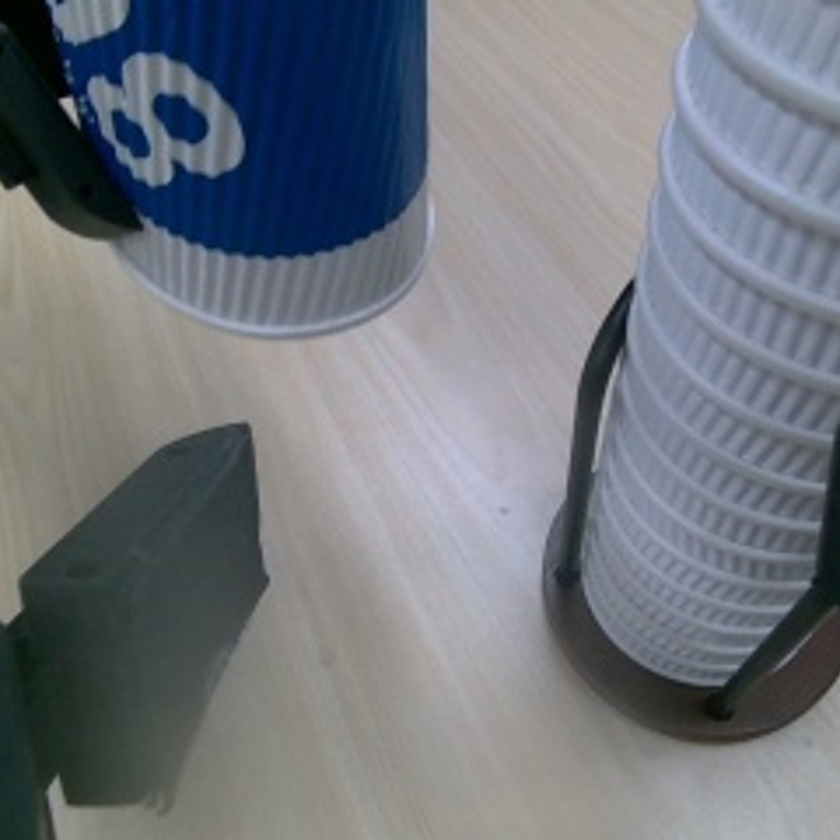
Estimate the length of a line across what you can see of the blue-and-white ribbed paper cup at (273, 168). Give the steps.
Real size ~ 5.9 cm
Opposite edges: (110, 168), (425, 168)
Apparent size = 425 - 110 = 315 px
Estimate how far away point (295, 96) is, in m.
0.120
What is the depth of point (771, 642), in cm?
18.4
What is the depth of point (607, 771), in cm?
24.2
